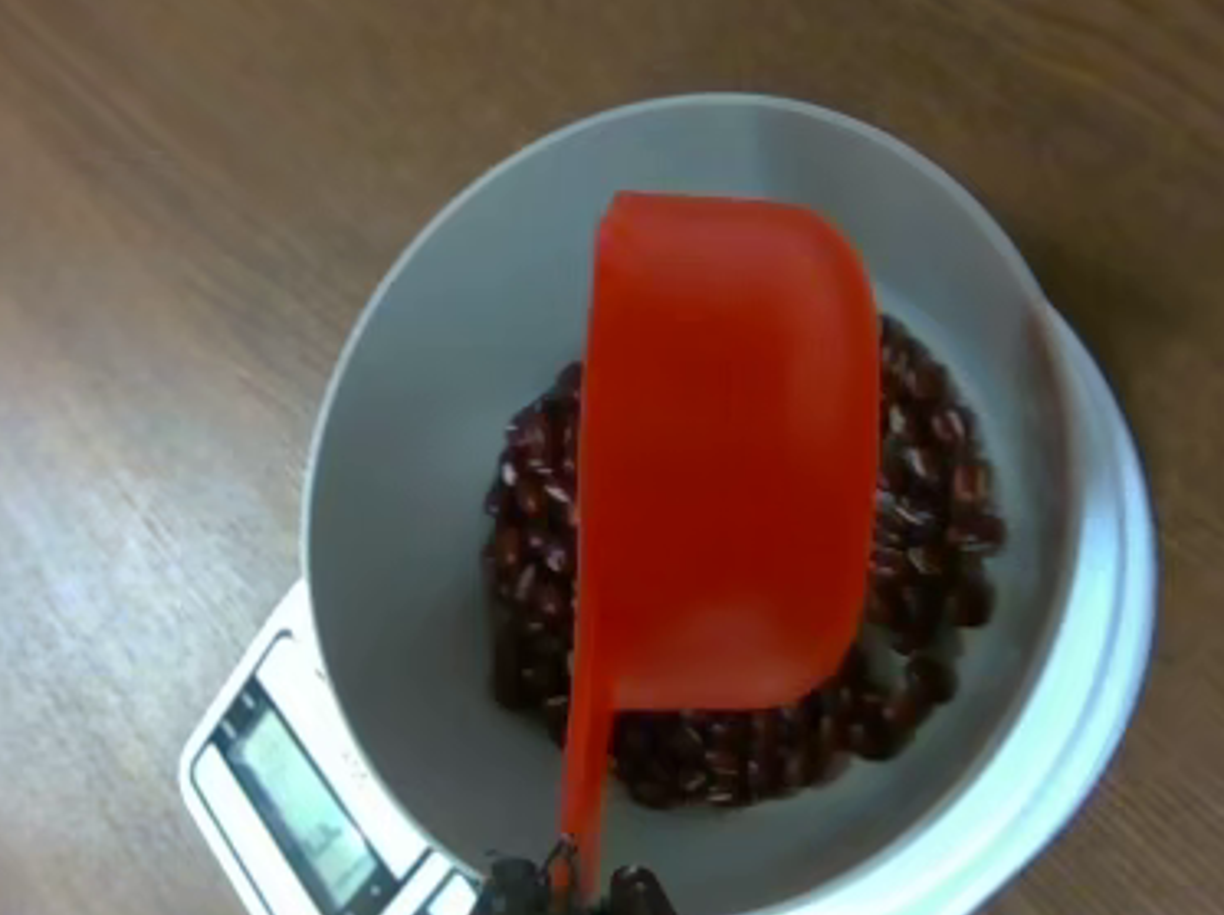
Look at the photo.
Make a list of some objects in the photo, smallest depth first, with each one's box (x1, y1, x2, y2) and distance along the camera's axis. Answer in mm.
1. dark red bean: [958, 577, 994, 630], 167 mm
2. dark red bean: [906, 653, 955, 705], 169 mm
3. dark red bean: [902, 357, 948, 403], 176 mm

